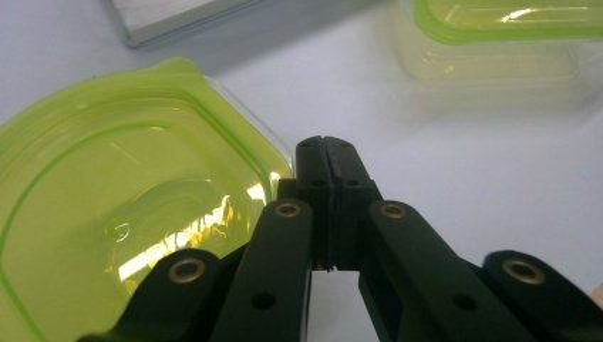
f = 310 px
sensor-to-point (388, 205) distance (meters) = 0.082
point (40, 227) to point (98, 73) straight line (meters) = 0.093
depth reading for the green lid seen at (114, 207) (meters) = 0.153
farther of point (98, 73) and point (34, 264) = point (98, 73)
which nearer point (40, 227) vs point (205, 90) = point (40, 227)
distance from camera to point (145, 76) (meters) = 0.178
